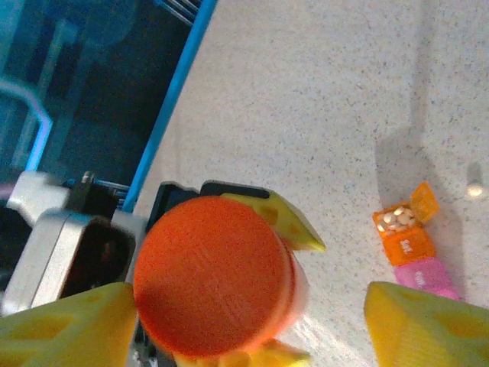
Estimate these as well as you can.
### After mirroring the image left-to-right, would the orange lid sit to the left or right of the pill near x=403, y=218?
right

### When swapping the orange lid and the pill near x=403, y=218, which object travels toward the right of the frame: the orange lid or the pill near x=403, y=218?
the orange lid

